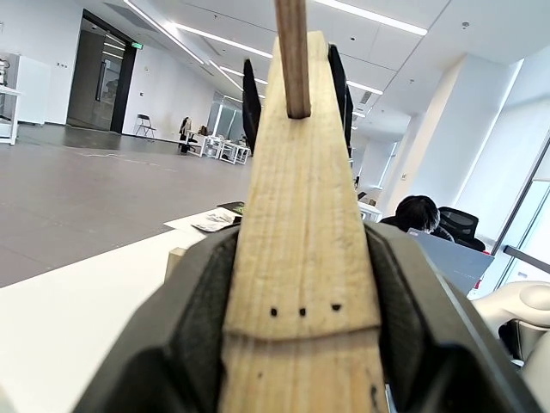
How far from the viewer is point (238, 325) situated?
0.225ft

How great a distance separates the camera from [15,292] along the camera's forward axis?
1.363 feet

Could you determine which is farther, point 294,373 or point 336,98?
point 336,98

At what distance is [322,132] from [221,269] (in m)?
0.07

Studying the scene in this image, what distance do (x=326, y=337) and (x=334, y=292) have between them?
0.037 ft

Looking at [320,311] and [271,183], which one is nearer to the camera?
[320,311]

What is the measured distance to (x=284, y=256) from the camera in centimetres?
7.7

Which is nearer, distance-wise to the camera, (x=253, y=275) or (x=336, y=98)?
(x=253, y=275)

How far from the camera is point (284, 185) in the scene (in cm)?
9.3

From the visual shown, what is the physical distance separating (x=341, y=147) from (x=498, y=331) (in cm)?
34.4

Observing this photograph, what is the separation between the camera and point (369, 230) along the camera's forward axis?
0.08 m

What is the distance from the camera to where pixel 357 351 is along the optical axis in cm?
6.4

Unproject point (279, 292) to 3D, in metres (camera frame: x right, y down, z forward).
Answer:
(-0.003, 0.020, 0.072)

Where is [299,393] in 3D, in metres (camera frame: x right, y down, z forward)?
(0.002, 0.041, 0.062)

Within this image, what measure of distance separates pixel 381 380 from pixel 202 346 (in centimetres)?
4.3

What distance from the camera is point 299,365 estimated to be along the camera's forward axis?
64 mm

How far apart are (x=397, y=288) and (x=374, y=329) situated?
0.041ft

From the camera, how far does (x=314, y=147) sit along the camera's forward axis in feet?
0.33

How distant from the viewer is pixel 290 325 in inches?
2.65

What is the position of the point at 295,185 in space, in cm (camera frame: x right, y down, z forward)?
(0.2, -1.2, 9.3)

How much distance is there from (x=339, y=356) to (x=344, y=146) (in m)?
0.07
